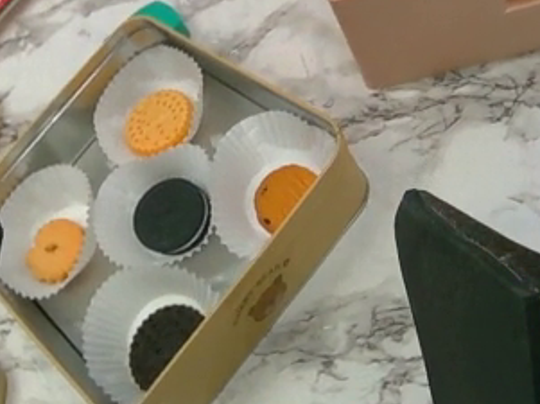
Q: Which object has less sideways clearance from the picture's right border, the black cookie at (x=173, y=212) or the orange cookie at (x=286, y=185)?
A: the orange cookie
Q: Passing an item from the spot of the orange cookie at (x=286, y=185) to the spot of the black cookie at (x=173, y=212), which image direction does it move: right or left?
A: left
